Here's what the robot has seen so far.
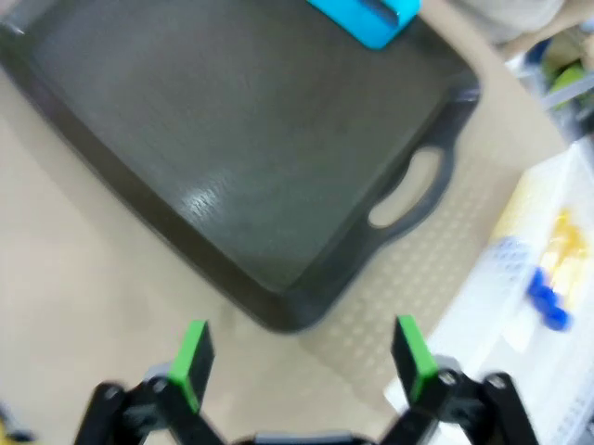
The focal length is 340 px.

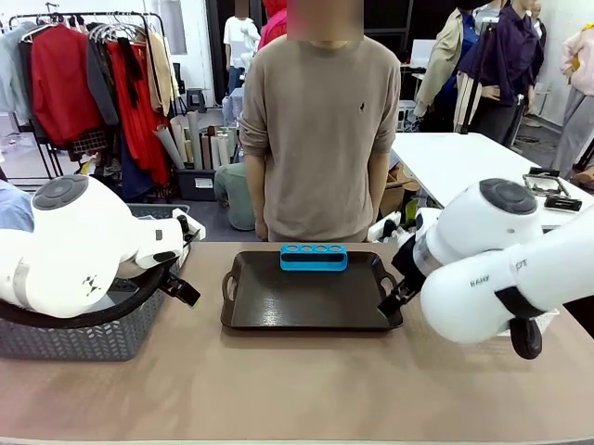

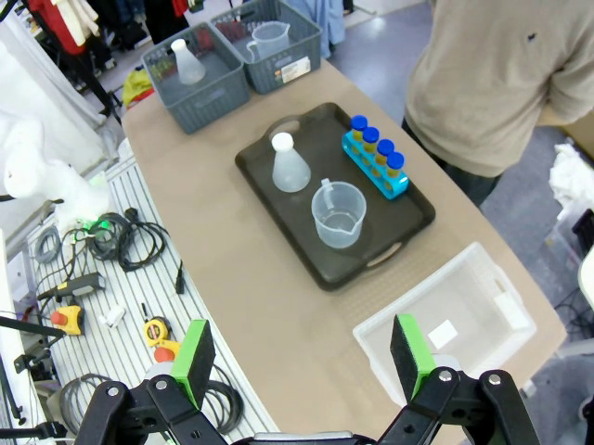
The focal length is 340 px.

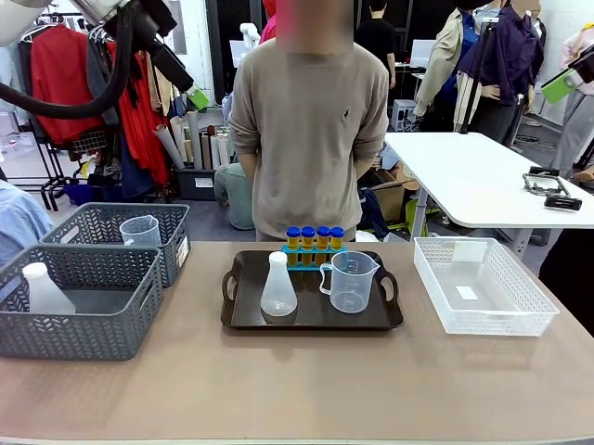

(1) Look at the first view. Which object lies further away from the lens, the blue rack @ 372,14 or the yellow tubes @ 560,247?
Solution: the yellow tubes
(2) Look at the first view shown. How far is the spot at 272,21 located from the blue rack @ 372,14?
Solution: 8.4 cm
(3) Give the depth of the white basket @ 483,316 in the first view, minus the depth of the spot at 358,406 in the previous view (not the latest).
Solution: -34.7 cm
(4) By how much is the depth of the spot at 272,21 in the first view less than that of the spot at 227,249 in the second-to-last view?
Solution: 46.1 cm
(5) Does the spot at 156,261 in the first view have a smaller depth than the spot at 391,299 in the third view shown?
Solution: yep
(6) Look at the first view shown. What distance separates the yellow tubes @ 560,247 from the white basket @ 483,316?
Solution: 14.8 cm
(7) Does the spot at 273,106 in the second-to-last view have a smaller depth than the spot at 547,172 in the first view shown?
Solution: nope
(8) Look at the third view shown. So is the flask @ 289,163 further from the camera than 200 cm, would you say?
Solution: nope
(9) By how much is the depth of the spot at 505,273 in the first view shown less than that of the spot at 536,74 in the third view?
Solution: 25.4 cm
